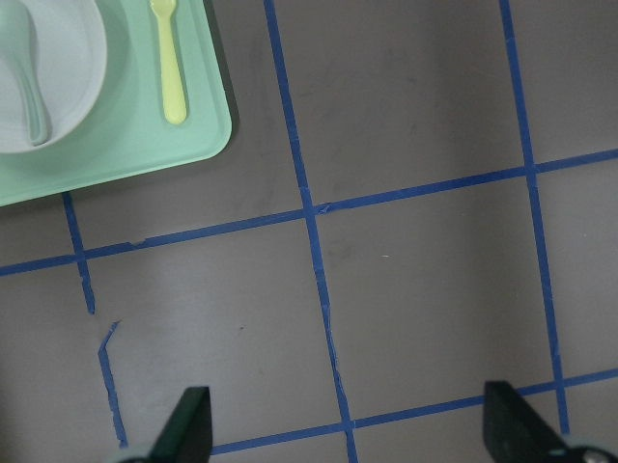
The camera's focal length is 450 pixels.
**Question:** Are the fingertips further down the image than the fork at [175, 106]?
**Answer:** yes

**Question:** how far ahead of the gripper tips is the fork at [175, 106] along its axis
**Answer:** 31.1 cm

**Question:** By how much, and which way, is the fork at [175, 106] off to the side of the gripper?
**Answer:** 15.3 cm to the left

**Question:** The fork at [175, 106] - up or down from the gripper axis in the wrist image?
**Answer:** up

